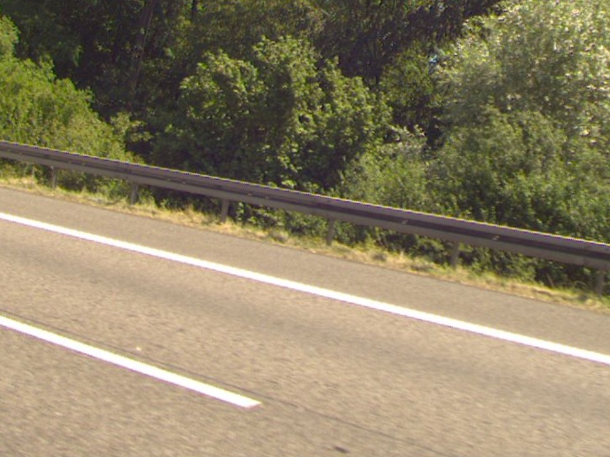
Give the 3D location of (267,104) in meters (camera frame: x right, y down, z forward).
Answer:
(-0.77, -2.49, 18.41)

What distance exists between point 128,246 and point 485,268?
6.32 metres

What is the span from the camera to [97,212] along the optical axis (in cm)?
1433

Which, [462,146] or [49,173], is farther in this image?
[49,173]

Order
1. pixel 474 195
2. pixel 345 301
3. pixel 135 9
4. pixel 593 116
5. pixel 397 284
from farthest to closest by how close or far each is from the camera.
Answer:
pixel 135 9 > pixel 593 116 > pixel 474 195 > pixel 397 284 > pixel 345 301

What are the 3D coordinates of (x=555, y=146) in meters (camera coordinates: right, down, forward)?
(4.41, -1.39, 15.77)

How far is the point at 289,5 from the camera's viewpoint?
44.1 m

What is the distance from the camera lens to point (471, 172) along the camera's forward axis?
1587 cm

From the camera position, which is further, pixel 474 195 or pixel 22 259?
pixel 474 195

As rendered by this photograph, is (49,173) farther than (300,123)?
Yes

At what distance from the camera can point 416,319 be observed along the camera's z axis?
29.1 feet

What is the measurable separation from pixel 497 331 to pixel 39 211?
747cm

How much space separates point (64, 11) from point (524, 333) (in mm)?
50806

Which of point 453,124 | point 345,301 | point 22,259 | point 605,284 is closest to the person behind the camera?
point 22,259

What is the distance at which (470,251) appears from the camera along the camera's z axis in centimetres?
1493

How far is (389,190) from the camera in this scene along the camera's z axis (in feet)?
52.9

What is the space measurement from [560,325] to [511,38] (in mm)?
10413

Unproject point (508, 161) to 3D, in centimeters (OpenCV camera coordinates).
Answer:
(351, -113, 1546)

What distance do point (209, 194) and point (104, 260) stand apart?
4.94 m

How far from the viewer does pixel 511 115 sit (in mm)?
16837

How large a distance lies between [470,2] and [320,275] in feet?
112

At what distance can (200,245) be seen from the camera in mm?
11879

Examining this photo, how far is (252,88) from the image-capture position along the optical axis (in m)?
18.5
